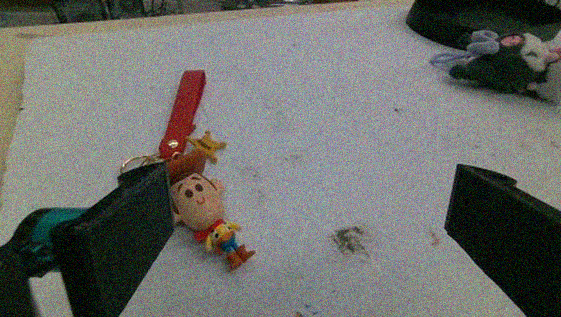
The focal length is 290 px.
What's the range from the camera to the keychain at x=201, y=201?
15.6 cm
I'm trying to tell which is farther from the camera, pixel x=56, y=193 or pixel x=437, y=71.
Pixel x=437, y=71
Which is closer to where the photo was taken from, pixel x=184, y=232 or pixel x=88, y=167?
Pixel x=184, y=232
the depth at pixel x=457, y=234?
9.0 cm
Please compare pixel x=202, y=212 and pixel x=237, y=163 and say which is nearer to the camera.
Pixel x=202, y=212
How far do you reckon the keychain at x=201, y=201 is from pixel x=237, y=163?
5.8 cm
